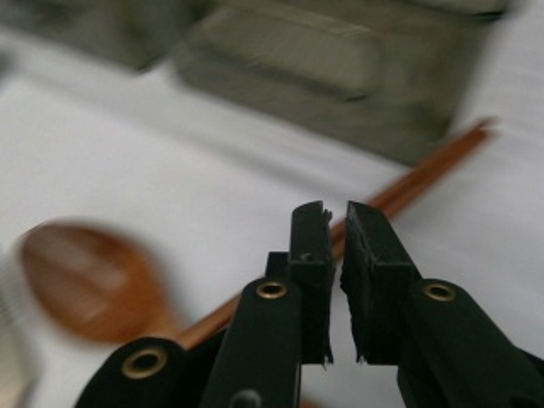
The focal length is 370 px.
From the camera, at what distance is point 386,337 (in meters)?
0.072

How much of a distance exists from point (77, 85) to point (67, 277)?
0.432 ft

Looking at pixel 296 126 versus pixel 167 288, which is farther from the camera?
pixel 296 126

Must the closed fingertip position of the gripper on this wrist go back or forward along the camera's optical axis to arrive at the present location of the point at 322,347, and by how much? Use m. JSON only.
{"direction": "back", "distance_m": 0.038}

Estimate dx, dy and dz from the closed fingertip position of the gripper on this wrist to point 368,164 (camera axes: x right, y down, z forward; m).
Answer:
(0.028, -0.025, 0.056)

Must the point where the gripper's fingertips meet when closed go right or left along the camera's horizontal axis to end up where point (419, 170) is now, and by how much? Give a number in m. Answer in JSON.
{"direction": "right", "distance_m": 0.044}

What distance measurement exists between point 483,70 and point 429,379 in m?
0.181

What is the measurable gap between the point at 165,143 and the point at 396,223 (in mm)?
120

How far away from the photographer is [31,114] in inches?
8.59

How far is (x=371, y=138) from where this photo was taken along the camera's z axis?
0.524ft

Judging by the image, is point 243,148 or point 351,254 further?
point 243,148

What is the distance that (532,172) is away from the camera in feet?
0.502

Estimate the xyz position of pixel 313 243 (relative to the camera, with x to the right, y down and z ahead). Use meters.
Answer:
(0.009, 0.008, 0.078)

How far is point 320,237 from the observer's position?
0.080 metres

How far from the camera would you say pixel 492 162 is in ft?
0.520

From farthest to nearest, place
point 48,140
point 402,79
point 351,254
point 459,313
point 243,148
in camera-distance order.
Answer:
point 48,140, point 243,148, point 402,79, point 351,254, point 459,313

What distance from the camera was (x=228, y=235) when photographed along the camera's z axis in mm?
160

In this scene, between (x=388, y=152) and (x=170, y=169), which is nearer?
(x=388, y=152)

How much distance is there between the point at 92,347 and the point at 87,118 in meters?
0.125

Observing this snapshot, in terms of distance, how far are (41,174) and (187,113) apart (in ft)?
0.260

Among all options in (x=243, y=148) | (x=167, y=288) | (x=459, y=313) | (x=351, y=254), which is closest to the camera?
(x=459, y=313)

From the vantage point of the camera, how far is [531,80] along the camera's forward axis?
0.582ft

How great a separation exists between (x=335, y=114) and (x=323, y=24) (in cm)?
4.2

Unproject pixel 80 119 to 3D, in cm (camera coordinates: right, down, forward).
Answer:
(-10.5, -4.6, 21.0)

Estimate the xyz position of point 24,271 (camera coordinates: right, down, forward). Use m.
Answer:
(-0.095, 0.026, 0.149)

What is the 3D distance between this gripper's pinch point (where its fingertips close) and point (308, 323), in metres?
0.043

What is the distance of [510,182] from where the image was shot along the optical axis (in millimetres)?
152
